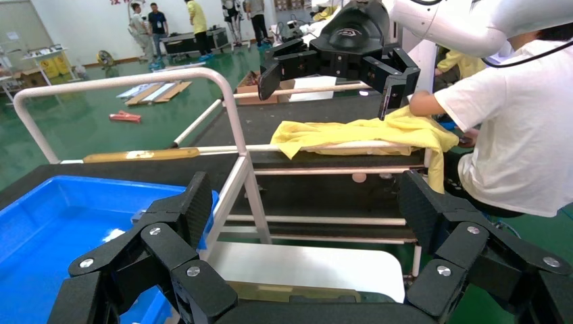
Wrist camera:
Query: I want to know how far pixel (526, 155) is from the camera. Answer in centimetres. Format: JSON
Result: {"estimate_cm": 84.2}
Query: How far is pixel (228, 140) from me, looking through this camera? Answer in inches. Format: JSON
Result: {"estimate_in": 59.0}
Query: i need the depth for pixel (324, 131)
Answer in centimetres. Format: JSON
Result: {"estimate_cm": 124.9}
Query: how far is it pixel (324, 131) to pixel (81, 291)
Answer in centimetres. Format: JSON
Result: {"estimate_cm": 120.1}
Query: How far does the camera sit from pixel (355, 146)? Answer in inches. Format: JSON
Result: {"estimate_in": 44.5}
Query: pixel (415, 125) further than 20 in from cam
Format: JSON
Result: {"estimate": true}
